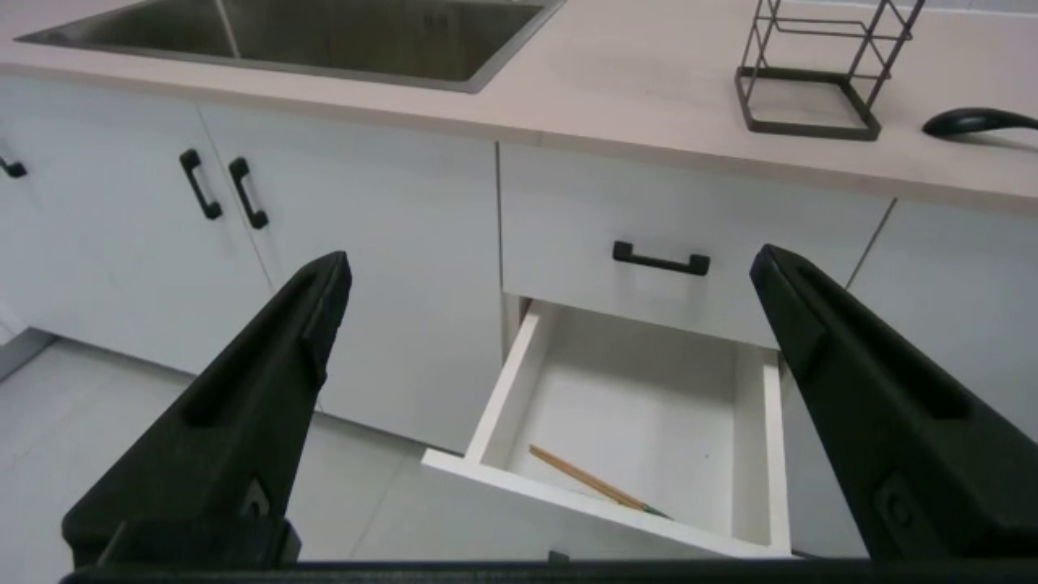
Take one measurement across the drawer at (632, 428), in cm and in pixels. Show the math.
Actual size ≈ 33.8 cm
Opposite edges: (477, 431), (780, 427)
Size in pixels = √((780 - 477)² + (431 - 427)²) = 303 px
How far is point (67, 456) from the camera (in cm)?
108.2
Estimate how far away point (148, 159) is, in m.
0.727
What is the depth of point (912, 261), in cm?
50.8
